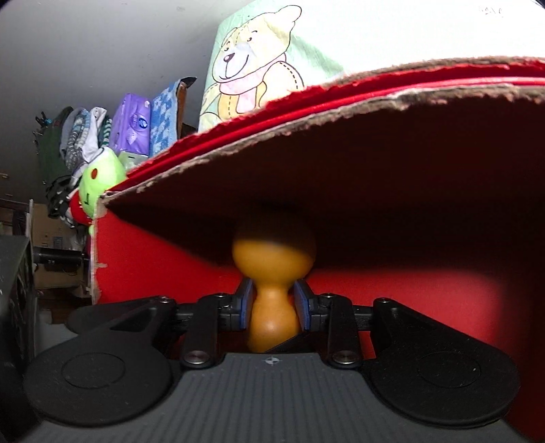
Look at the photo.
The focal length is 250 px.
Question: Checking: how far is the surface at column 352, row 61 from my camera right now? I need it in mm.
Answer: The depth of the surface at column 352, row 61 is 180 millimetres.

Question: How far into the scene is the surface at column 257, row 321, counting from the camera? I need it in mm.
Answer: From where the picture was taken, the surface at column 257, row 321 is about 115 millimetres away.

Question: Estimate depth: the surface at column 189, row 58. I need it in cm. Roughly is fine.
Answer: Seen from the camera, the surface at column 189, row 58 lies at a depth of 41 centimetres.

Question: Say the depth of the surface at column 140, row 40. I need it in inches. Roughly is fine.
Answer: Measured from the camera, the surface at column 140, row 40 is 14 inches away.

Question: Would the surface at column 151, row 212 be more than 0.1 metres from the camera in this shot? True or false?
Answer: true

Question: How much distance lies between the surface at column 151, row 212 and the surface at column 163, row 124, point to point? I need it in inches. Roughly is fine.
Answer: Going straight from the surface at column 151, row 212 to the surface at column 163, row 124 covers 12 inches.

